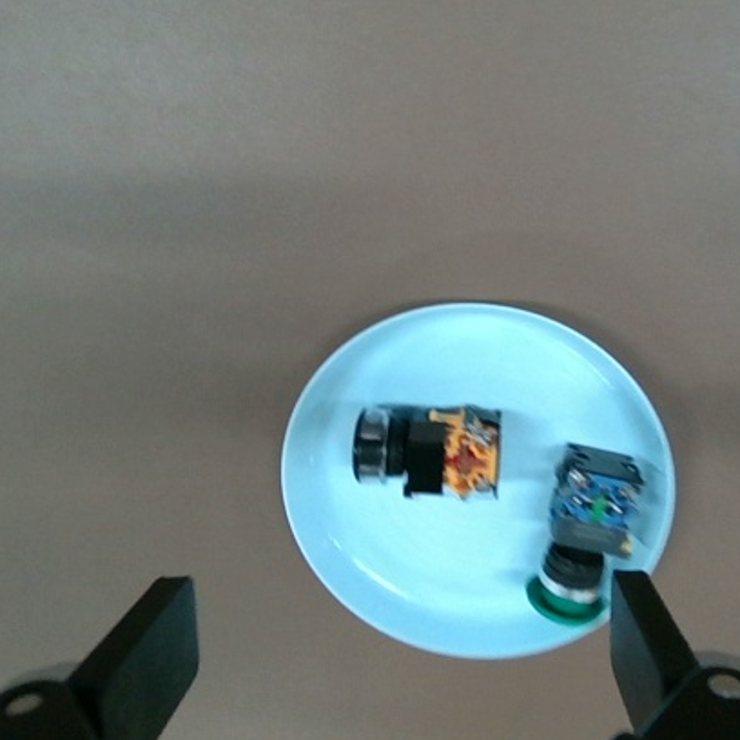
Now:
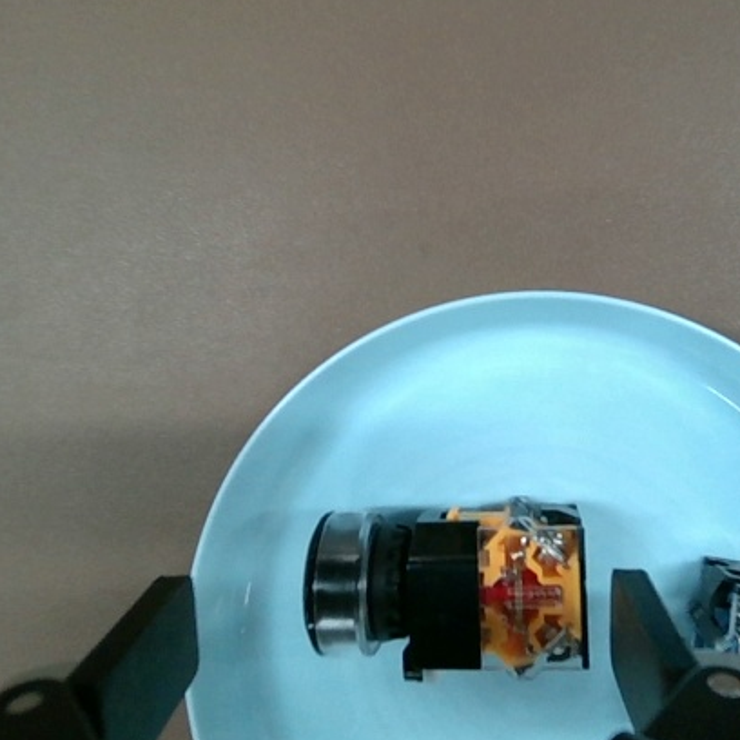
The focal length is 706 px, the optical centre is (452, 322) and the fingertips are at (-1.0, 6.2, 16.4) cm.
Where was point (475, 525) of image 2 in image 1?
[444, 425]
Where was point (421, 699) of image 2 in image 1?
[412, 509]
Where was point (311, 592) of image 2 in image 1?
[356, 452]
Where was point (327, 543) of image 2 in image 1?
[365, 428]
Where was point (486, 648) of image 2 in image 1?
[445, 484]
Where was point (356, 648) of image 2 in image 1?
[378, 480]
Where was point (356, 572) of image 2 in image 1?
[380, 444]
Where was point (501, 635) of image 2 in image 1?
[453, 479]
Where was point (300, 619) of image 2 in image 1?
[344, 460]
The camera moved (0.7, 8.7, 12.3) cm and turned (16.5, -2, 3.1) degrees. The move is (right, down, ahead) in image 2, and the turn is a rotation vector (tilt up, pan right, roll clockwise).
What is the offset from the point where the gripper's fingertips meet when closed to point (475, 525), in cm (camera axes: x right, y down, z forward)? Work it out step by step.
Match in image 1: (444, 425)
Lens distortion: small
Corrected for the turn = (444, 425) rotated by (-16.5, 2, -3.1) degrees = (481, 648)
Disparity in y = 648 - 525 = 123 px
Pixels from centre = 648 - 322 = 326 px
Depth = (focal length * move down - pixels from centre * move ahead) / disparity = (706 * 8.7 - 326 * 12.3) / 123 = (6142.2 - 4009.8) / 123 = 2132.4 / 123 = 17.3 cm
Right of the camera = (x - centre x) * depth / focal length = (475 - 452) * 17.3 / 706 = 0.6 cm
Down from the camera = (y - centre y) * depth / focal length = (525 - 322) * 17.3 / 706 = 5.0 cm
Offset = (right, down, depth) - fingertips = (0.6, 5.0, 17.3) - (-1.0, 6.2, 16.4) = (1.6, -1.2, 0.9) cm
Would closing now pinch that exact spot? maybe
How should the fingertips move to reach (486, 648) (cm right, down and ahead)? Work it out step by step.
Match in image 1: (445, 484)
Lens distortion: small
Corrected for the turn = (445, 484) rotated by (-16.5, 2, -3.1) degrees = (486, 720)
Disparity in y = 720 - 648 = 72 px
Pixels from centre = 720 - 322 = 398 px
Depth = (focal length * move down - pixels from centre * move ahead) / disparity = (706 * 8.7 - 398 * 12.3) / 72 = (6142.2 - 4895.4) / 72 = 1246.8 / 72 = 17.3 cm
Right of the camera = (x - centre x) * depth / focal length = (486 - 452) * 17.3 / 706 = 0.8 cm
Down from the camera = (y - centre y) * depth / focal length = (648 - 322) * 17.3 / 706 = 8.0 cm
Offset = (right, down, depth) - fingertips = (0.8, 8.0, 17.3) - (-1.0, 6.2, 16.4) = (1.8, 1.8, 0.9) cm
Would closing now pinch that exact spot? no
